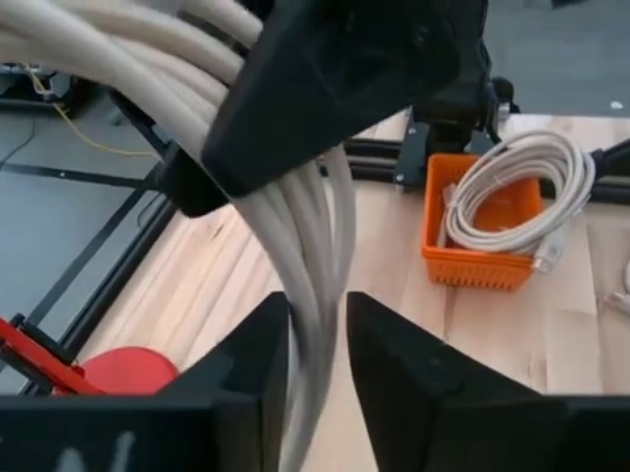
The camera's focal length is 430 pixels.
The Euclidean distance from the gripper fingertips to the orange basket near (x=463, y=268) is 36.5 centimeters.
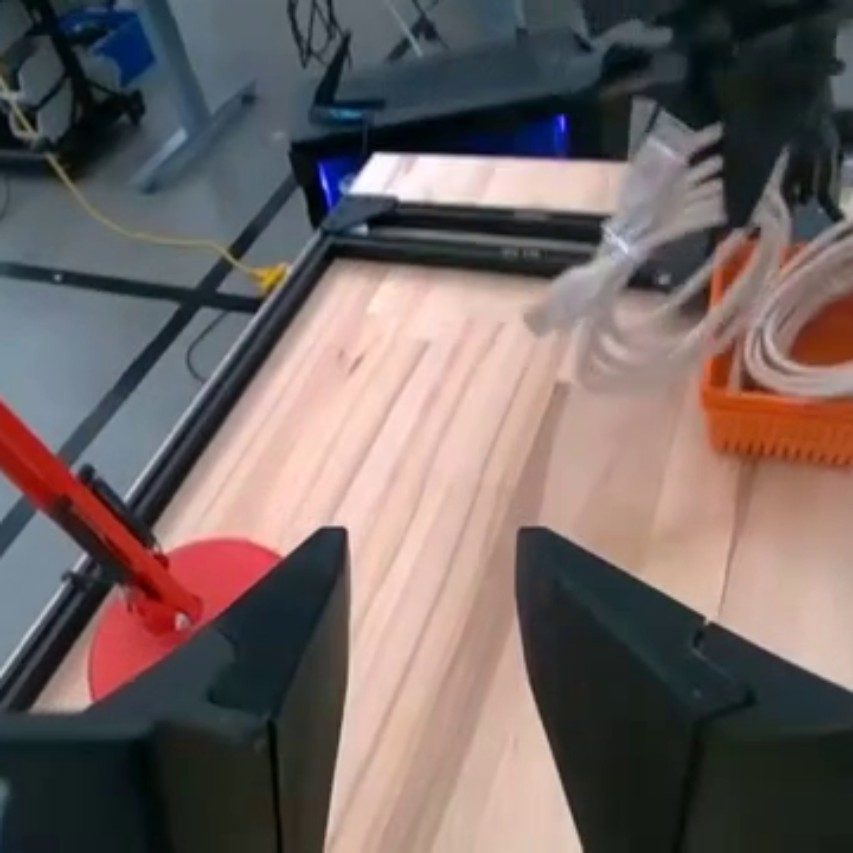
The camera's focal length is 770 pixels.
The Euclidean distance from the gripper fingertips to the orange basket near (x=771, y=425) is 43.2 centimeters.
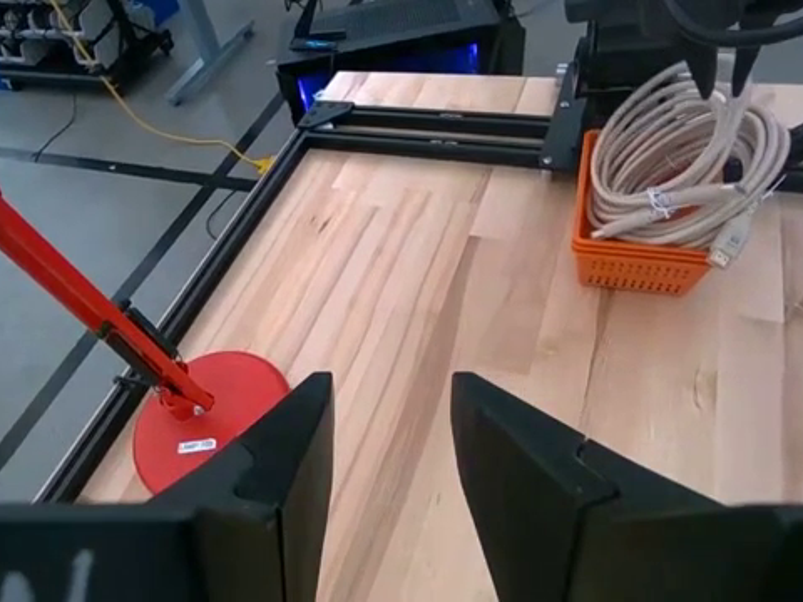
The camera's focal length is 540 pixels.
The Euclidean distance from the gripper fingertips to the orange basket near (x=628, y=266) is 42.2 centimeters.
